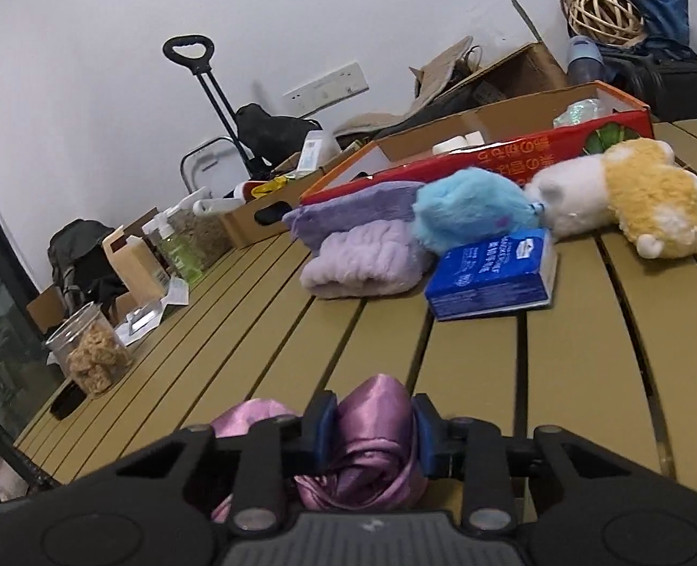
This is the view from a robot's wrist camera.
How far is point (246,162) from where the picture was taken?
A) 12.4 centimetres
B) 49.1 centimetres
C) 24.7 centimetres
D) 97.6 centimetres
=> D
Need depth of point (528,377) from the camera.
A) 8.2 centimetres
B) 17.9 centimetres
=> B
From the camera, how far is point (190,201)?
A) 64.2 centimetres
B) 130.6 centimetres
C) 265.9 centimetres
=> A
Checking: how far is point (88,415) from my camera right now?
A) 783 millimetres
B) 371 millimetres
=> B
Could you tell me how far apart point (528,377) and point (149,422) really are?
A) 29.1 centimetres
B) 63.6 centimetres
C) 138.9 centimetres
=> A
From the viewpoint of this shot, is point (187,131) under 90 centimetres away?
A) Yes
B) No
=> B
